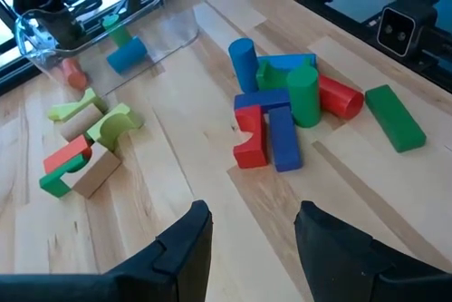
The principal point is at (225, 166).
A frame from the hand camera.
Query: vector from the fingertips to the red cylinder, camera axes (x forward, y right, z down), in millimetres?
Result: (184, 105, -89)
